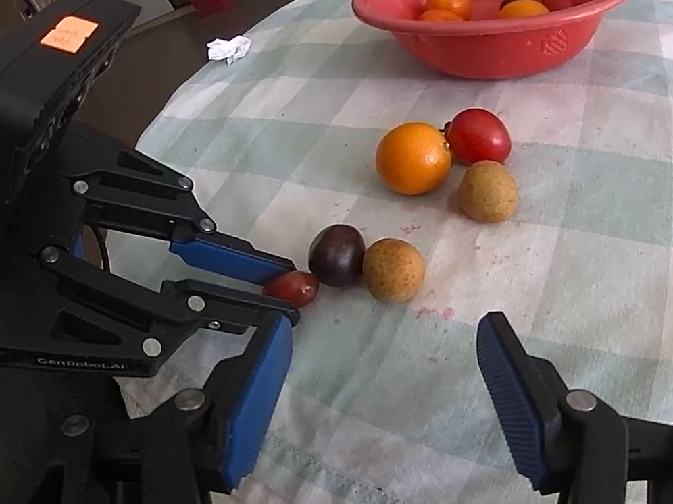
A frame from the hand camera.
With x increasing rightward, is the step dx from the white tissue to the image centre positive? Yes.
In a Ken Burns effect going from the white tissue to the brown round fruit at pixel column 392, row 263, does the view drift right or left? Right.
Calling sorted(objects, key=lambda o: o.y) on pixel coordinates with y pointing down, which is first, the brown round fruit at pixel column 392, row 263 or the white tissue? The white tissue.
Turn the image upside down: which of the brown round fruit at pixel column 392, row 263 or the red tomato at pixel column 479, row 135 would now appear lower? The red tomato.
